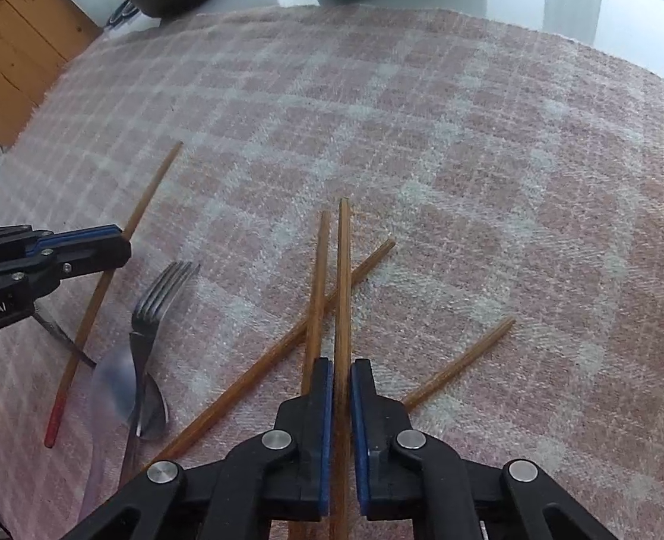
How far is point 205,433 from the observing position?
0.147 meters

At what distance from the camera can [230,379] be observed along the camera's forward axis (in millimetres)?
152

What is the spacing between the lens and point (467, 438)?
0.381 feet

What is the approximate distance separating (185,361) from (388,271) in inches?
4.09

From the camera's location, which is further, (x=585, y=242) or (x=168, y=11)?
(x=168, y=11)

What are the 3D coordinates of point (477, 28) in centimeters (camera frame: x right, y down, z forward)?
(9.2, -15.3, 18.2)

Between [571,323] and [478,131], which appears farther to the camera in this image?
[478,131]

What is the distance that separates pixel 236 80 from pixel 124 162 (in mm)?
105

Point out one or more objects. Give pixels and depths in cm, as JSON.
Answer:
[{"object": "spoon", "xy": [147, 393], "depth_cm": 15.5}]

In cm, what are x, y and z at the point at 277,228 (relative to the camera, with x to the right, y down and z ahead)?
(-2.6, -1.9, 17.1)

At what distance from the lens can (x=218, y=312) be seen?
0.543 ft

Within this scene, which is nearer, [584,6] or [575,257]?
[575,257]

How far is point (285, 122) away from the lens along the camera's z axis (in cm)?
19.5

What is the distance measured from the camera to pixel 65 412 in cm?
17.7

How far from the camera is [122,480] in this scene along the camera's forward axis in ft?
0.488

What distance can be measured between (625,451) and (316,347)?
0.437 feet

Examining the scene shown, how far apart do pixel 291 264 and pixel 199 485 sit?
10.9 centimetres

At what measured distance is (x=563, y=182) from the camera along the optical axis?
13.6cm
